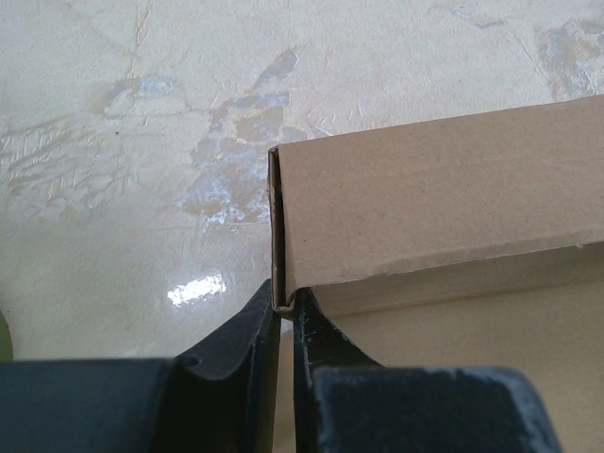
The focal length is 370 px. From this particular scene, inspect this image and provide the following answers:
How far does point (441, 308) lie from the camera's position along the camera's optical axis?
0.19 meters

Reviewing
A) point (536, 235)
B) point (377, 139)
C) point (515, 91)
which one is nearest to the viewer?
point (536, 235)

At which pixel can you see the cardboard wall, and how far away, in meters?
[435, 208], 0.098 meters

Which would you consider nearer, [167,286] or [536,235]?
[536,235]

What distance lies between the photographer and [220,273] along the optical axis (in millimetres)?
198

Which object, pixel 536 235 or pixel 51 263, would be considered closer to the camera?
pixel 536 235

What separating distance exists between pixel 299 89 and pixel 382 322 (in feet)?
0.46

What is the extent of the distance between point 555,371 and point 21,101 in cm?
33.4

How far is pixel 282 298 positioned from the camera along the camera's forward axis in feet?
0.39

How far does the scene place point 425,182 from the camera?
103 millimetres

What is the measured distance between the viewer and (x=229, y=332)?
93 mm

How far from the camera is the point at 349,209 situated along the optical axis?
0.330 feet

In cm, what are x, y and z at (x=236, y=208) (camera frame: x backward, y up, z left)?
(-20.5, 1.2, 4.0)

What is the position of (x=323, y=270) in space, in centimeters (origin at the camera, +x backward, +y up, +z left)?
(-9.3, -1.0, -0.4)

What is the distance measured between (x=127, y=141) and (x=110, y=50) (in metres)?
0.06

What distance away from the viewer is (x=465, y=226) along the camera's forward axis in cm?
9.5

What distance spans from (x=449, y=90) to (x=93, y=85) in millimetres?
214

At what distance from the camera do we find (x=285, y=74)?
0.22 m
